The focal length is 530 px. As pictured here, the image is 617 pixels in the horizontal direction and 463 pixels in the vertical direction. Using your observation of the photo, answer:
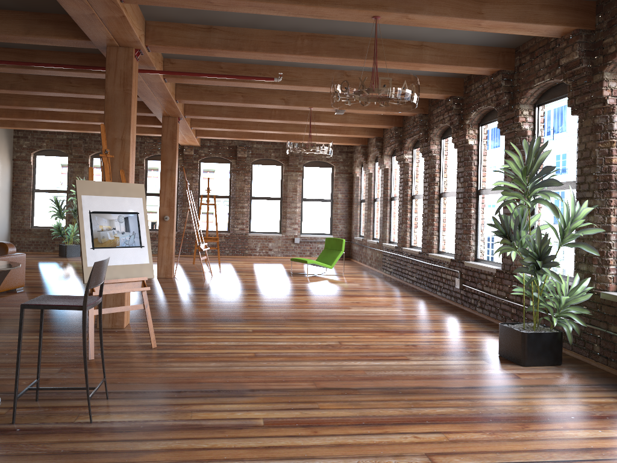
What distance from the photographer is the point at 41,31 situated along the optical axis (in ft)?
18.8

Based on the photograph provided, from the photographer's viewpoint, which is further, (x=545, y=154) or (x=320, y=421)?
(x=545, y=154)

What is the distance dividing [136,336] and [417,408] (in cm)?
312

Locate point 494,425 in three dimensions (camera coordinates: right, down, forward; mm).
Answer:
(1192, 1400, 3422)

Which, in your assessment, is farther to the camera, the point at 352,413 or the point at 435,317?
the point at 435,317

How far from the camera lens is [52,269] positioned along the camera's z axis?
10945 mm

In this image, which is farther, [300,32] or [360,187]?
[360,187]

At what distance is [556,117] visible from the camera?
19.6 ft

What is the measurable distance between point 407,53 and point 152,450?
5015 mm

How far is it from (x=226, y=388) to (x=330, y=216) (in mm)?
11814

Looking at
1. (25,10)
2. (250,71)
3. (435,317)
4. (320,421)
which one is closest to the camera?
(320,421)

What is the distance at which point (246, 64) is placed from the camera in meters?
7.49

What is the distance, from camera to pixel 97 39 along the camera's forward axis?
18.4 ft

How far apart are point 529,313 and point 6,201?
1322cm

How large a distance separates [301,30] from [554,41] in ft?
8.94

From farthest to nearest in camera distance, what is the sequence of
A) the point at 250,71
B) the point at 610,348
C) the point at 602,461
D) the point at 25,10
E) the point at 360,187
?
the point at 360,187 → the point at 250,71 → the point at 25,10 → the point at 610,348 → the point at 602,461

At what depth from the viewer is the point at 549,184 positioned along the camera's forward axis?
184 inches

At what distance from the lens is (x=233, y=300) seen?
25.8 ft

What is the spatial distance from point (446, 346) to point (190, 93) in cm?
579

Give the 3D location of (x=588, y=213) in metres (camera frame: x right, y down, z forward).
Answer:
(2.66, 0.07, 5.08)

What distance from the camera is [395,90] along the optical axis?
448 cm

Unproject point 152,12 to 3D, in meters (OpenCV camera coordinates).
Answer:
(-1.65, -2.05, 5.63)

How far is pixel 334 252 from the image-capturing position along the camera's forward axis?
37.8ft
